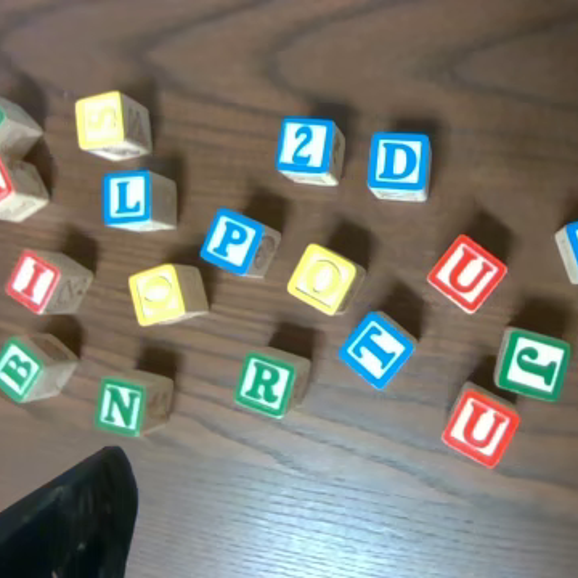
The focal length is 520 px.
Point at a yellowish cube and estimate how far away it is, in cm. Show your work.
Position in the image: (326, 280)
Opposite edges: (297, 265), (352, 295)
Apparent size = sqrt((352 - 297)^2 + (295 - 265)^2) = 63 px
True size: about 3.4 cm
Depth = focal length * true size / apparent size = 520 * 3.4 / 63 = 28.1 cm
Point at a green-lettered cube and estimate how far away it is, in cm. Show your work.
Position in the image: (533, 358)
Opposite edges: (498, 355), (566, 374)
Apparent size = sqrt((566 - 498)^2 + (374 - 355)^2) = 71 px
True size: about 3.4 cm
Depth = focal length * true size / apparent size = 520 * 3.4 / 71 = 24.9 cm
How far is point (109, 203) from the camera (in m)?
0.303
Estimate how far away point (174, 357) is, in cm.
32.6
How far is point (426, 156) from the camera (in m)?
0.271
